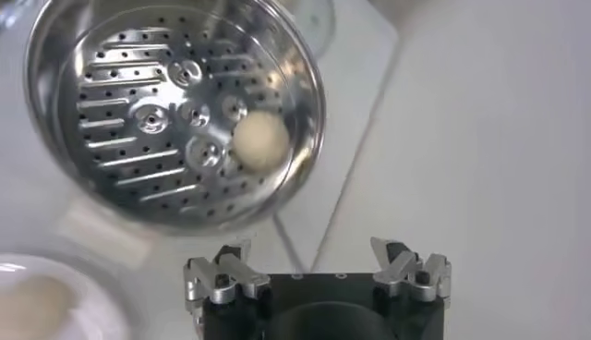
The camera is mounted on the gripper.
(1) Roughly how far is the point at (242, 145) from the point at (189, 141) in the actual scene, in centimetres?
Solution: 6.5 centimetres
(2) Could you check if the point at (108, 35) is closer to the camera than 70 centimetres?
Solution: yes
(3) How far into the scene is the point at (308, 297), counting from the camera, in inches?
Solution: 5.8 inches
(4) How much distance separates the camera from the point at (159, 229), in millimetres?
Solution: 291 millimetres
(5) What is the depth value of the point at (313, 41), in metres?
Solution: 0.658 metres
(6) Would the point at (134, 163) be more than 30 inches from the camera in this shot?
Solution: no
